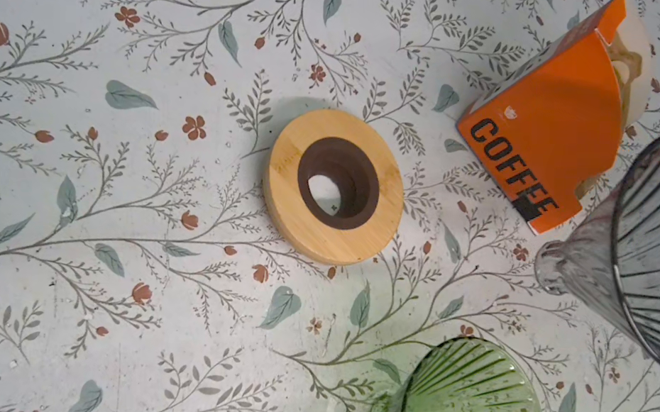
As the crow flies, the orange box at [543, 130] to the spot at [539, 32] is 6.6 inches.
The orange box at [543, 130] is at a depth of 15.0 inches.
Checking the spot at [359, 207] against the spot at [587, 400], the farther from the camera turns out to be the spot at [587, 400].
